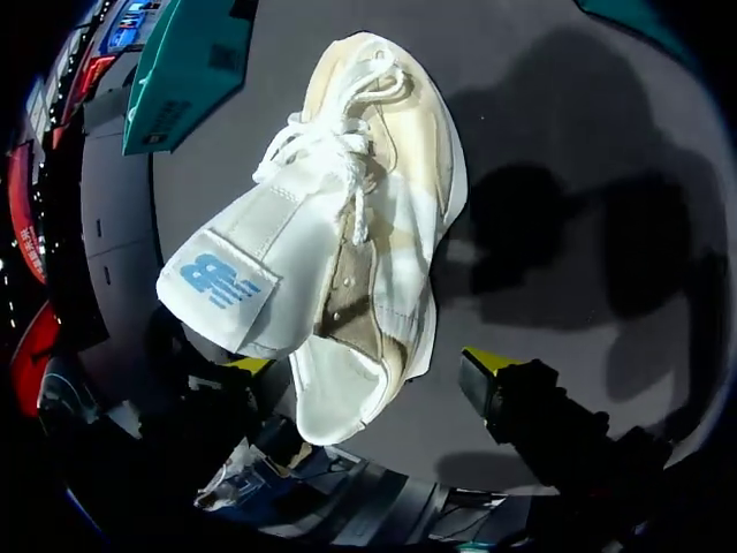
camera-nearest of the surface at (x=434, y=461) and the surface at (x=243, y=207):
surface at (x=243, y=207)
line length the surface at (x=384, y=445) to the shoe at (x=369, y=196) (centimetres):
35.4
distance to the surface at (x=168, y=197) minus distance to the shoe at (x=369, y=196) (centimetres):
34.8
the surface at (x=465, y=442) z distance from camera (centimetres):
22.2
larger camera distance the surface at (x=384, y=445) or the surface at (x=328, y=448):
surface at (x=328, y=448)
